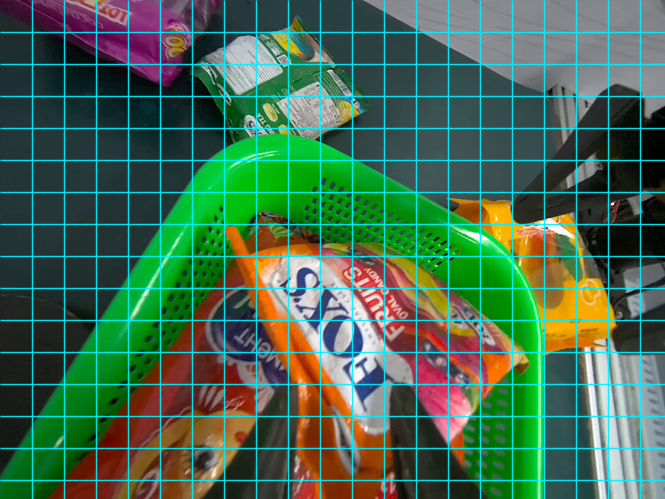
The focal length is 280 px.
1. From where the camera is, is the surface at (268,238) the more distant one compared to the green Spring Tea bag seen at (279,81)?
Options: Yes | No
No
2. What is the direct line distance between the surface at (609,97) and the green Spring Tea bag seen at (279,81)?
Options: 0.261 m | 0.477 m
0.261 m
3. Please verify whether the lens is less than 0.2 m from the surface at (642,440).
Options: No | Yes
No
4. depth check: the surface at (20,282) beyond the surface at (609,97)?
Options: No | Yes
Yes
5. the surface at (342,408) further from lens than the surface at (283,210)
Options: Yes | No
No
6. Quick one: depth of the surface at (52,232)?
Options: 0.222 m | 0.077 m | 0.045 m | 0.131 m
0.222 m
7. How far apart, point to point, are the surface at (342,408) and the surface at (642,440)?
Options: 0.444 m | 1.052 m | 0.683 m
0.444 m
